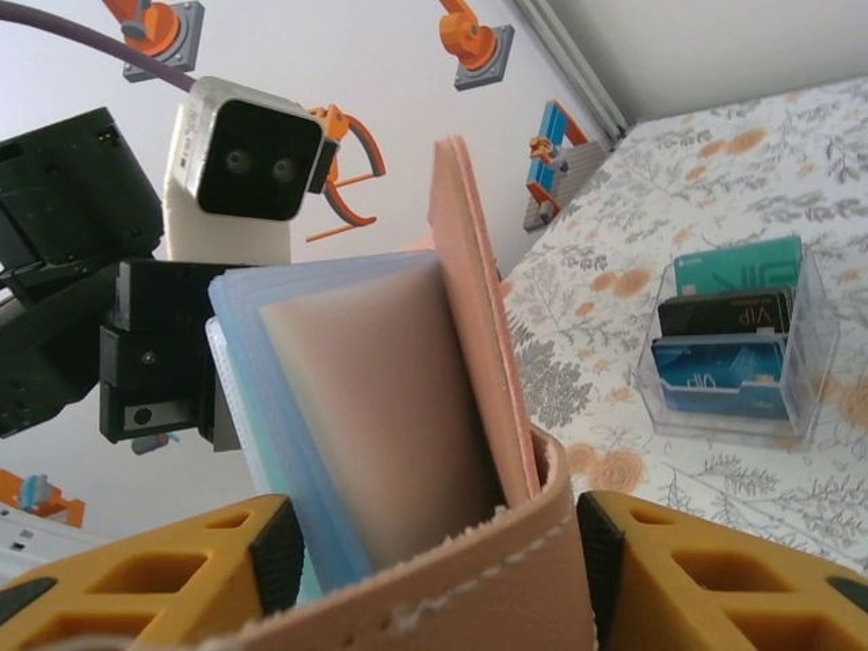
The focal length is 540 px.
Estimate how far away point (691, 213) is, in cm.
55.5
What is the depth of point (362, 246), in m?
0.761
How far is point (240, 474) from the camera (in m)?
0.749
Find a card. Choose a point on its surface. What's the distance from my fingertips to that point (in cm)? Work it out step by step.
Where the fingertips would meet: pixel (438, 519), depth ~ 9.4 cm
Card: pixel (769, 263), depth ~ 35.7 cm
Ahead = object depth - fingertip depth = 35.7 - 9.4 = 26.3 cm
Right of the fingertips ~ 22.4 cm
Down from the fingertips ~ -7.5 cm
Total distance = sqrt(ahead**2 + right**2 + down**2) = sqrt(26.3**2 + 22.4**2 + (-7.5)**2) = 35.4 cm
